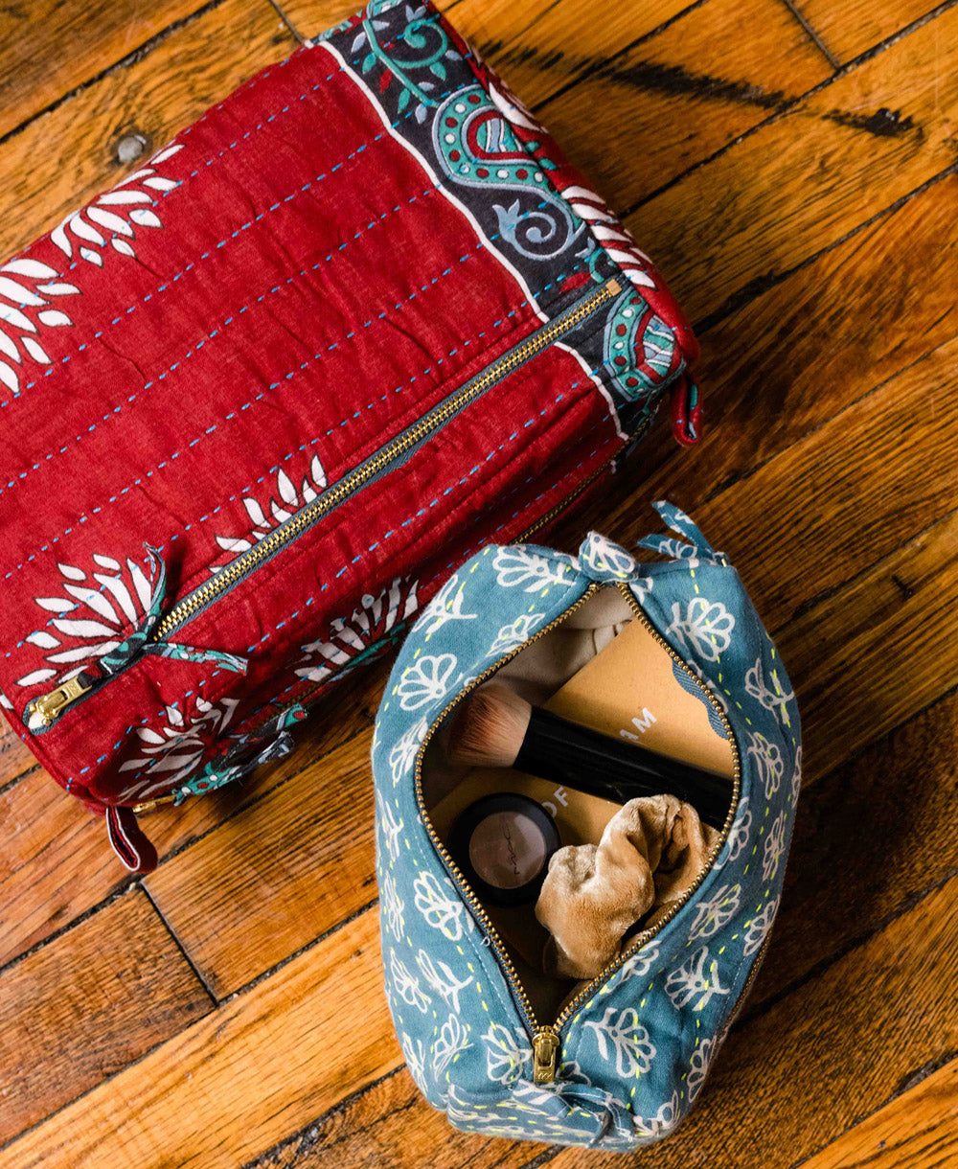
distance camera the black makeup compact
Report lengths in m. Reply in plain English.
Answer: The scene depth at the black makeup compact is 0.461 metres.
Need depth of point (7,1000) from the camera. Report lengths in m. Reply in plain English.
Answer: Judging by eye, point (7,1000) is 0.534 metres from the camera.
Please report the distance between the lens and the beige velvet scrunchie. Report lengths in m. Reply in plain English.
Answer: Looking through the camera, the beige velvet scrunchie is about 0.425 metres away.
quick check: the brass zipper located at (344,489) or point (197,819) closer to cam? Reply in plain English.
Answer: When the brass zipper located at (344,489) and point (197,819) are compared by distance to the camera, the closer is the brass zipper located at (344,489).
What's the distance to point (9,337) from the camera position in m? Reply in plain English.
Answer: The distance from the camera to point (9,337) is 0.460 metres.
